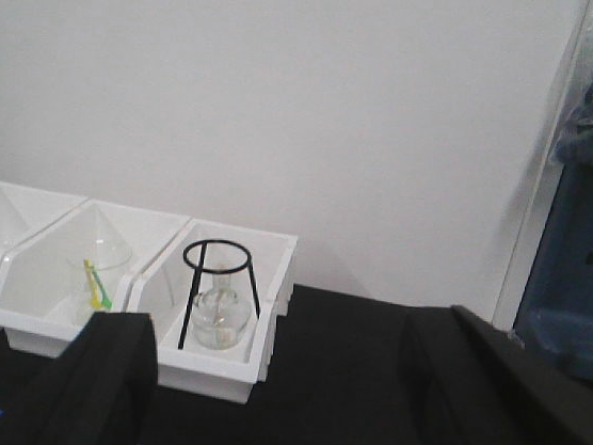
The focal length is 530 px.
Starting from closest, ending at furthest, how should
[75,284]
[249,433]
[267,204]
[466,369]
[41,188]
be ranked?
1. [466,369]
2. [249,433]
3. [75,284]
4. [267,204]
5. [41,188]

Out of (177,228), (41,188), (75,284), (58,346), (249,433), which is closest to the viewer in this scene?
(249,433)

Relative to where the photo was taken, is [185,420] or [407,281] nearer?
[185,420]

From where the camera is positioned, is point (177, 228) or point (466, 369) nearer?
point (466, 369)

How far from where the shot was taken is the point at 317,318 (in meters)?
0.744

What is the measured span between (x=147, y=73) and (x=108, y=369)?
693mm

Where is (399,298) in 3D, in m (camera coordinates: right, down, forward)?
(0.152, 0.112, 0.799)

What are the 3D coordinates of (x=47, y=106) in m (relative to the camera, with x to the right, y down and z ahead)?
(-0.365, -0.171, 0.765)

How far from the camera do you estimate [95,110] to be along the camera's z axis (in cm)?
75.5

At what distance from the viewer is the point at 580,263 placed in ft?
2.282

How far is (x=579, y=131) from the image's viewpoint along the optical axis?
58.1cm

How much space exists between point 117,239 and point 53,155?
17.4cm

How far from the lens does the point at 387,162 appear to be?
0.716 meters

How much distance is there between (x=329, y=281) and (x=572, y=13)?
464 mm

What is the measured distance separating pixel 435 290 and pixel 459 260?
0.058 m

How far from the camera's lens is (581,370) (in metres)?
0.659

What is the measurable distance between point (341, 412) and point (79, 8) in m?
0.609

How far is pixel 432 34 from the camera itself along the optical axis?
0.640m

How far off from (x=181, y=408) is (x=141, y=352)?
50.8cm

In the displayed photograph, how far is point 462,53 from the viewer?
0.643 meters

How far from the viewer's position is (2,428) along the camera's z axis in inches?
2.90

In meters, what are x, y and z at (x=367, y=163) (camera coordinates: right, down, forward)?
(0.096, -0.080, 0.721)
